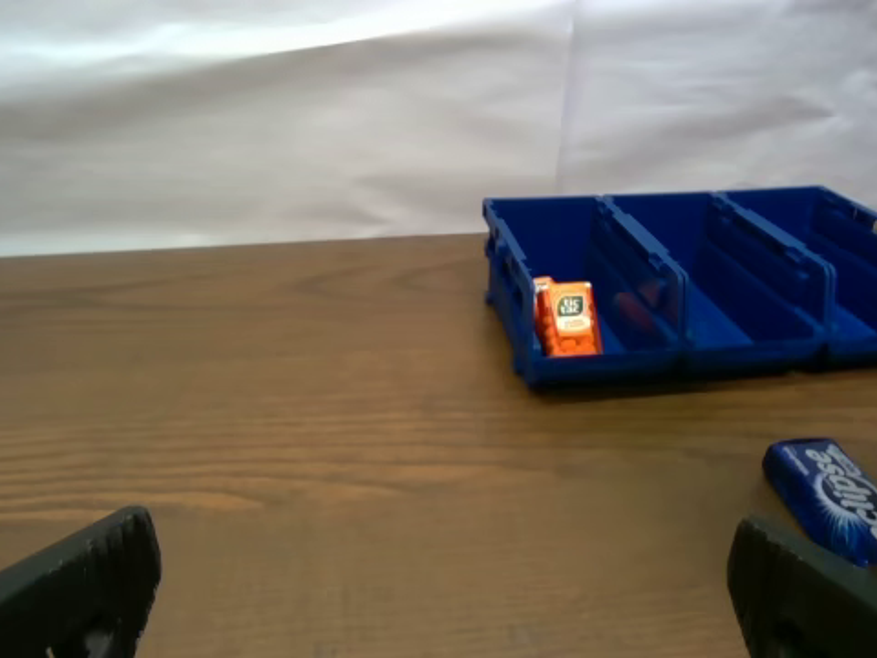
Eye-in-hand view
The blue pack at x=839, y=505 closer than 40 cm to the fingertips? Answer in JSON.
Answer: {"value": true}
